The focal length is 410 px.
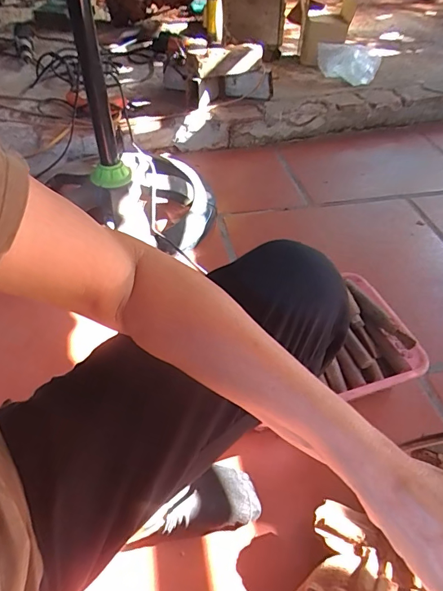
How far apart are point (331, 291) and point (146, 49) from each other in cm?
181.4

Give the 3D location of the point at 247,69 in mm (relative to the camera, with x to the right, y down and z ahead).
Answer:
(80, -701, 1285)

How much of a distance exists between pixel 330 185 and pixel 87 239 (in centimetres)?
102.1

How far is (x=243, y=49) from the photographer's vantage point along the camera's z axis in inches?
47.71

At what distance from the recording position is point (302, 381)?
258 millimetres

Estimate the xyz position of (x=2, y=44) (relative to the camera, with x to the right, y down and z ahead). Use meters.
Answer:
(-0.934, -1.068, 1.764)

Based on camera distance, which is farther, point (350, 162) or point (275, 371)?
point (350, 162)

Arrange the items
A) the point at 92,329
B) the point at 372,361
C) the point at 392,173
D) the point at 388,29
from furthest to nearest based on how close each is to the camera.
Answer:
1. the point at 388,29
2. the point at 392,173
3. the point at 92,329
4. the point at 372,361

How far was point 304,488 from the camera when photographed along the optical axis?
59.2cm

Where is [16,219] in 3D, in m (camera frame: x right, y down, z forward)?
(-0.104, -0.038, 0.210)

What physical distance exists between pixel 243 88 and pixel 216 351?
4.144 feet

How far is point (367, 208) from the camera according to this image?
106.9cm

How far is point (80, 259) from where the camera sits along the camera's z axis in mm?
259

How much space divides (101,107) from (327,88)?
88.5 cm

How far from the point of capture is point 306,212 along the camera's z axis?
106.3cm

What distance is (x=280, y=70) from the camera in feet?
5.42

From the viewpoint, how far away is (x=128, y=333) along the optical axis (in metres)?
0.32

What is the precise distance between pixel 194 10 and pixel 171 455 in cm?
249.2

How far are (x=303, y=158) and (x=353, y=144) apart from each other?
0.22m

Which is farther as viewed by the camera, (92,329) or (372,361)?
(92,329)

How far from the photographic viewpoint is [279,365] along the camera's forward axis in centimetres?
26.5

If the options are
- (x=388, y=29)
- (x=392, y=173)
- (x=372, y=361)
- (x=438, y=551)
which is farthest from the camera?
(x=388, y=29)

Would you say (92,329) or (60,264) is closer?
(60,264)
